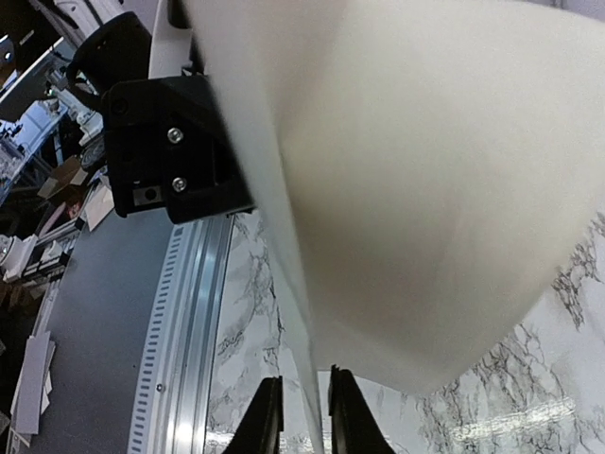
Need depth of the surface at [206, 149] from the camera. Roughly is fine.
About 13 centimetres from the camera.
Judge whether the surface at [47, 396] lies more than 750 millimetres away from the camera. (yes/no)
no
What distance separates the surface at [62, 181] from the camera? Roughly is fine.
I'd say 238 centimetres.
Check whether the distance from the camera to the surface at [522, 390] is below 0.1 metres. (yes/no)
no
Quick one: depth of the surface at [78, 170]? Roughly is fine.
Depth: 232 centimetres.
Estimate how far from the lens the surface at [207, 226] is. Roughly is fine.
Its depth is about 50 centimetres.
